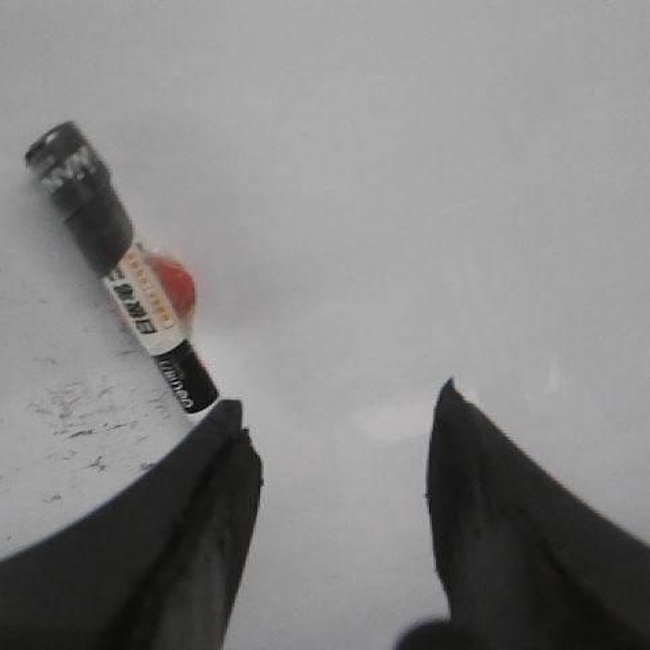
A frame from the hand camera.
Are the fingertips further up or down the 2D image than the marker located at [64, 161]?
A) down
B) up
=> A
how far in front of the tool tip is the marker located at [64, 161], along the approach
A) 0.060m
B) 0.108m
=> B
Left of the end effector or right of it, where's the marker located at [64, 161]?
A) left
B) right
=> A
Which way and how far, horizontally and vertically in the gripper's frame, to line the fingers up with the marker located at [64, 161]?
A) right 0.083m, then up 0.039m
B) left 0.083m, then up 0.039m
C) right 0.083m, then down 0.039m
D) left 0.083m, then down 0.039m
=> B
